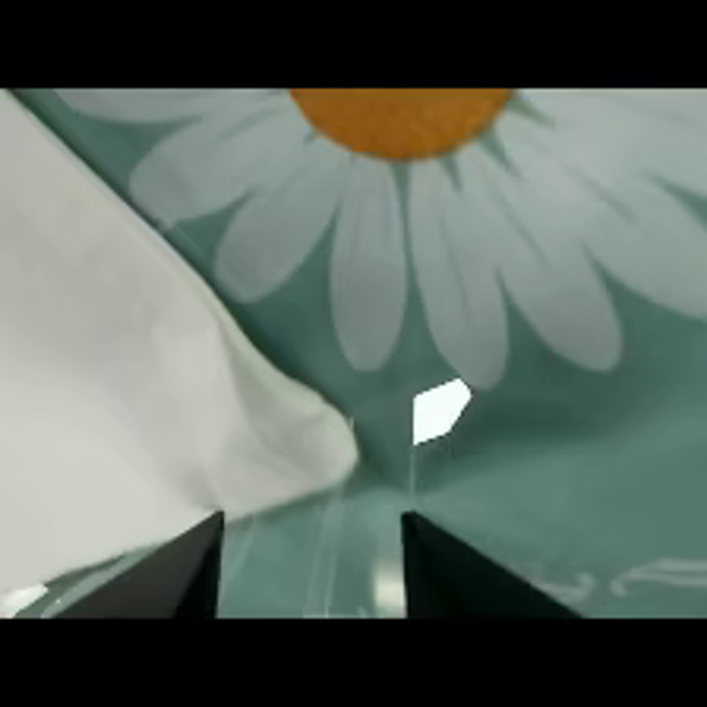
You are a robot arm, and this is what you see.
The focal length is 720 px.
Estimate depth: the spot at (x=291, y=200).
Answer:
14.4 cm
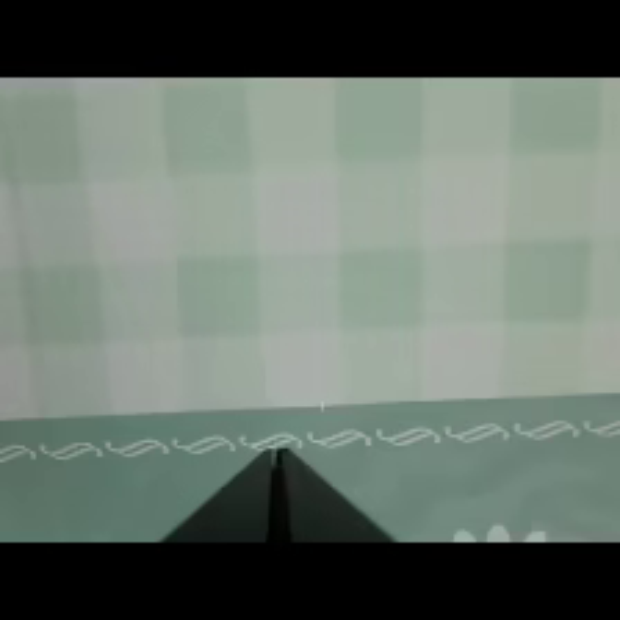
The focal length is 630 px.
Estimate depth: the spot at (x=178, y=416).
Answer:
34.5 cm
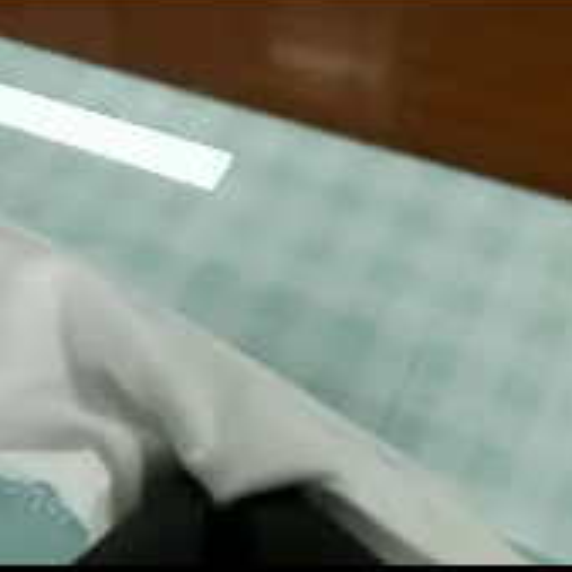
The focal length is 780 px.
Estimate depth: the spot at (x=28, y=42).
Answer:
100.6 cm
